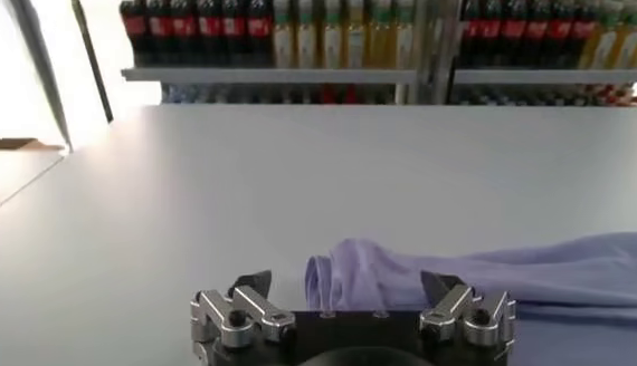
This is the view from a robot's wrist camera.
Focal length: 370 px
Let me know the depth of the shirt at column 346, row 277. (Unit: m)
0.299 m

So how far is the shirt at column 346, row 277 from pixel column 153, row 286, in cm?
15.6 cm

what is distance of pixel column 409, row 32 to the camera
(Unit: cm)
107.9 cm

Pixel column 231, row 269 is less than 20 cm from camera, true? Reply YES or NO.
NO

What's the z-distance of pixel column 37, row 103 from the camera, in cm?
179.1 cm

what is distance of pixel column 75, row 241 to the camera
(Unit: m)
0.338 m

